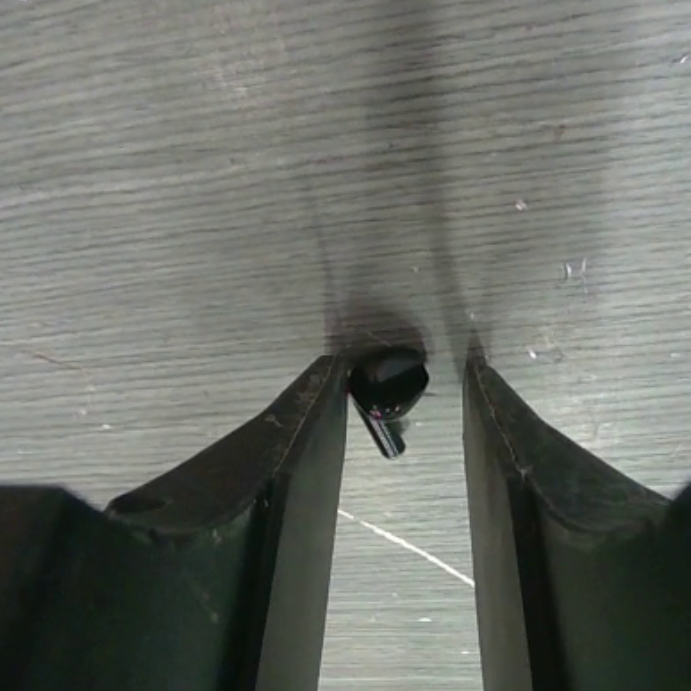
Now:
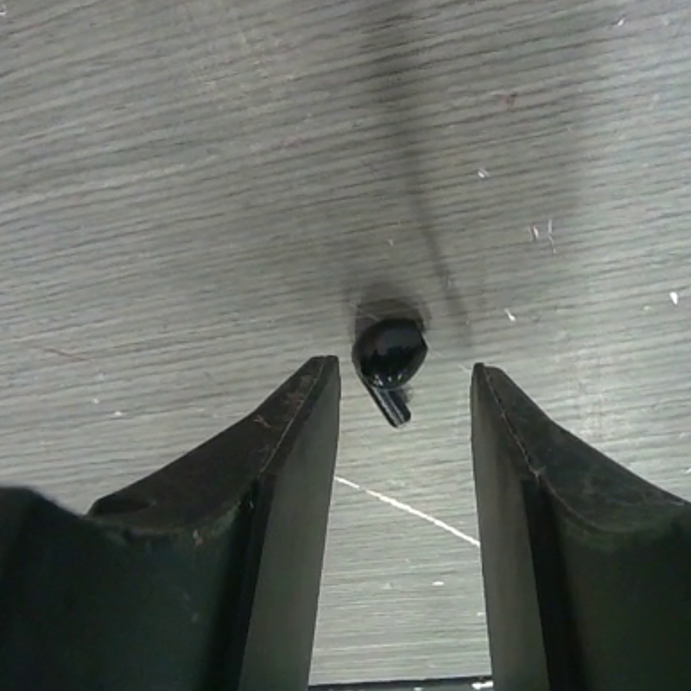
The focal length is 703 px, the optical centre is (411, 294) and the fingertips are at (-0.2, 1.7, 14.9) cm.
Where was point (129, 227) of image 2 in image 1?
[138, 234]
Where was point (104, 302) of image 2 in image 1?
[103, 310]
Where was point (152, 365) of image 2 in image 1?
[147, 379]
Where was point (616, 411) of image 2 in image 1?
[630, 457]
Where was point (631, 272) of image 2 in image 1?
[662, 317]
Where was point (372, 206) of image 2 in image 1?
[400, 230]
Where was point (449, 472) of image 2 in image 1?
[448, 508]
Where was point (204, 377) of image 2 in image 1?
[201, 395]
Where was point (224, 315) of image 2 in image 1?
[229, 332]
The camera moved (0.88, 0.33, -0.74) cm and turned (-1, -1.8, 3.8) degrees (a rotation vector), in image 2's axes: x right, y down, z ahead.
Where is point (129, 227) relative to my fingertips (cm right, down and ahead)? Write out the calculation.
Same point in image 1: (138, 234)
Lens distortion: small
Corrected for the turn = (138, 234) rotated by (1, 1.8, -3.8) degrees = (159, 240)
Parallax in x = 159 - 129 = 30 px
Pixels from centre = 159 - 411 = -252 px
Depth = (focal length · move right - pixels from centre · move ahead) / parallax = (703 · 0.88 - (-252) · (-0.74)) / 30 = (618.64 - 186.48) / 30 = 432.16 / 30 = 14.4 cm
Right of the camera = (x - centre x) · depth / focal length = (129 - 411) · 14.4 / 703 = -5.8 cm
Down from the camera = (y - centre y) · depth / focal length = (227 - 294) · 14.4 / 703 = -1.4 cm
Offset = (right, down, depth) - fingertips = (-5.8, -1.4, 14.4) - (-0.2, 1.7, 14.9) = (-5.6, -3.1, -0.5) cm
Is that point where the fingertips would close? no
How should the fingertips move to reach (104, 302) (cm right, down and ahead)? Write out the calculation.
Same point in image 1: (103, 310)
Lens distortion: small
Corrected for the turn = (103, 310) rotated by (1, 1.8, -3.8) degrees = (130, 317)
Parallax in x = 130 - 104 = 26 px
Pixels from centre = 130 - 411 = -281 px
Depth = (focal length · move right - pixels from centre · move ahead) / parallax = (703 · 0.88 - (-281) · (-0.74)) / 26 = (618.64 - 207.94) / 26 = 410.7 / 26 = 15.8 cm
Right of the camera = (x - centre x) · depth / focal length = (104 - 411) · 15.8 / 703 = -6.9 cm
Down from the camera = (y - centre y) · depth / focal length = (302 - 294) · 15.8 / 703 = 0.2 cm
Offset = (right, down, depth) - fingertips = (-6.9, 0.2, 15.8) - (-0.2, 1.7, 14.9) = (-6.7, -1.5, 0.9) cm
Is that point where the fingertips would close? no
